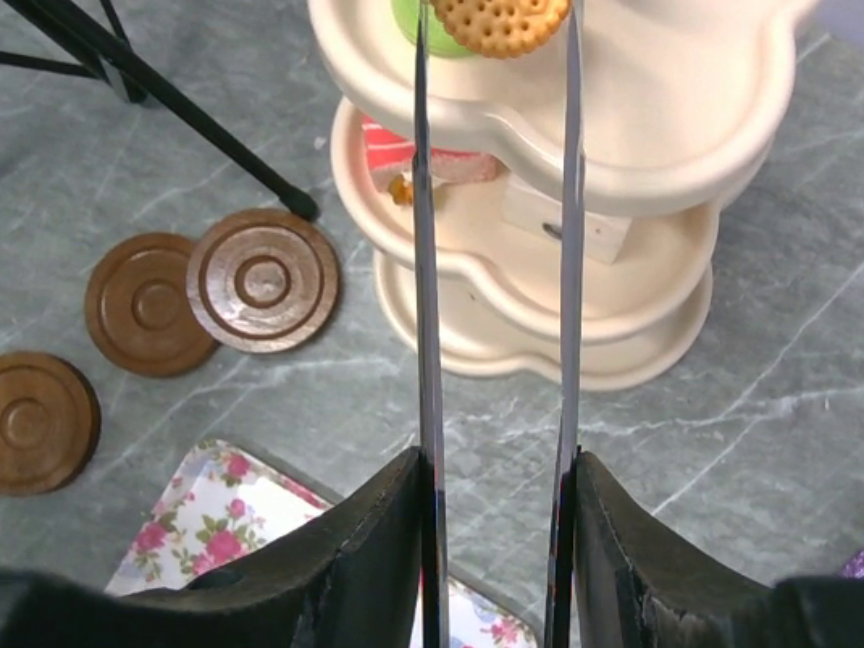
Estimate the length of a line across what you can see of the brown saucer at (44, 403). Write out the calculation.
True size ≈ 10.4 cm
Edges: (46, 354), (46, 492)
Size in the image = 492 − 354 = 138 px
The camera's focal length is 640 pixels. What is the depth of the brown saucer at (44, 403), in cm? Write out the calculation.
Distance = focal length × true size / size in the image = 640 × 10.4 / 138 = 48.2 cm
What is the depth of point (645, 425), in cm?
47.4
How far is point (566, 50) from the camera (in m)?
0.226
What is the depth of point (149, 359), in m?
0.477
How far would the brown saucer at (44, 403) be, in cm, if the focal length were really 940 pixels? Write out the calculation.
Distance = focal length × true size / size in the image = 940 × 10.4 / 138 = 70.8 cm
